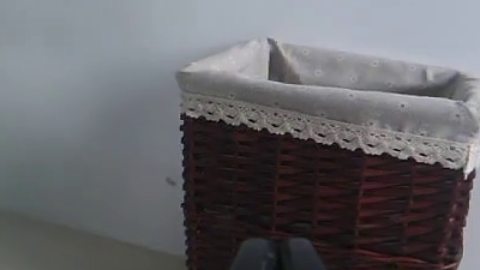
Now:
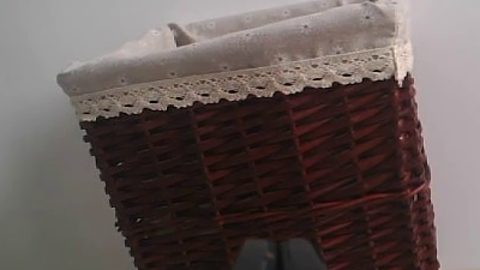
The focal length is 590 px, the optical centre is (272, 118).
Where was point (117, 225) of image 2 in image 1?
[182, 205]
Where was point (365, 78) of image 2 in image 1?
[437, 162]
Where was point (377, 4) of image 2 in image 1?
[468, 106]
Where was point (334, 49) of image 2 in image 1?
[419, 131]
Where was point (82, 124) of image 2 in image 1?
[183, 116]
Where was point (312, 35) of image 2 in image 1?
[405, 114]
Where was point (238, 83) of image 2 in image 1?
[328, 130]
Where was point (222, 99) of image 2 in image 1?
[310, 138]
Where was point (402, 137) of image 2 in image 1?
[451, 219]
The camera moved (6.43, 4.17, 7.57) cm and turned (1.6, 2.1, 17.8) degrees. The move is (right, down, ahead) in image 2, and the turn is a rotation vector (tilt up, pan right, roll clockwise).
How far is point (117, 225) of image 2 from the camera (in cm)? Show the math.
Match in image 1: (182, 205)
Lens distortion: small
Without the rotation = (182, 205) rotated by (-1.6, -2.1, -17.8) degrees = (193, 249)
Parallax in x = 193 - 117 = 76 px
Pixels from centre = 193 - 272 = -79 px
Depth = (focal length · move right - pixels from centre · move ahead) / parallax = (590 · 6.43 - (-79) · 7.57) / 76 = (3793.7 - (-598.03)) / 76 = 4391.73 / 76 = 57.8 cm
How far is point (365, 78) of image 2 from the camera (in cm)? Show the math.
Match in image 1: (437, 162)
Lens distortion: small
Without the rotation = (437, 162) rotated by (-1.6, -2.1, -17.8) degrees = (422, 129)
Parallax in x = 422 - 365 = 57 px
Pixels from centre = 422 - 272 = 150 px
Depth = (focal length · move right - pixels from centre · move ahead) / parallax = (590 · 6.43 - 150 · 7.57) / 57 = (3793.7 - 1135.5) / 57 = 2658.2 / 57 = 46.6 cm
